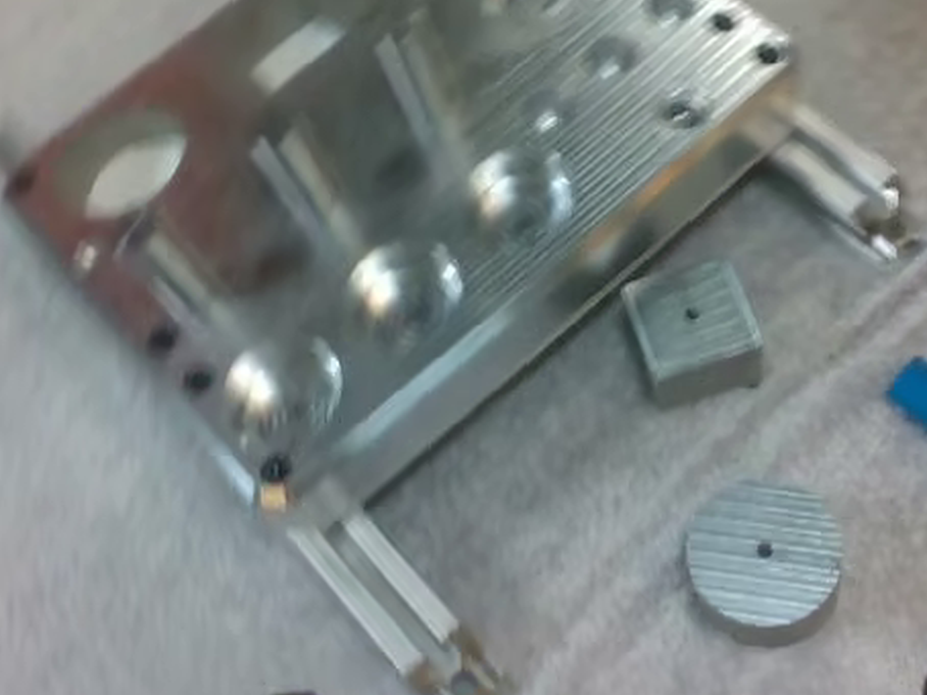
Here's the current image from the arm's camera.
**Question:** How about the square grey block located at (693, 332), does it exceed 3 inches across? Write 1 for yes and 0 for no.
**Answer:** 0

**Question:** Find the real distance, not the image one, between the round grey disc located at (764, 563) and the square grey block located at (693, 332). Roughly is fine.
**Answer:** 3 inches

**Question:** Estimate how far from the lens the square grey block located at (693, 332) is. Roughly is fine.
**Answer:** 17 inches

